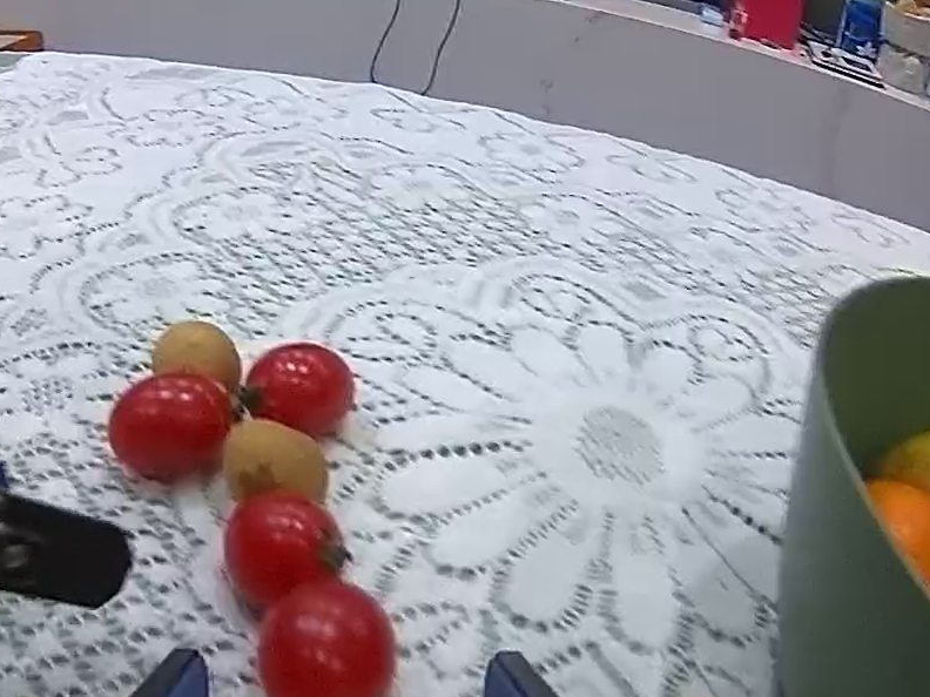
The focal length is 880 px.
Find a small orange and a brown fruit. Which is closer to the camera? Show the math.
Small orange: pixel (914, 515), depth ≈ 17.1 cm
Brown fruit: pixel (268, 458), depth ≈ 22.0 cm
Compare the depths: 17.1 < 22.0
Closer to the camera: small orange
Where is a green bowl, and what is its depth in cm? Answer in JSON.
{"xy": [875, 658], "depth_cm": 13.0}
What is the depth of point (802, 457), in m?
0.166
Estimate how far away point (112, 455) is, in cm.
25.3
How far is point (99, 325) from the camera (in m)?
0.303
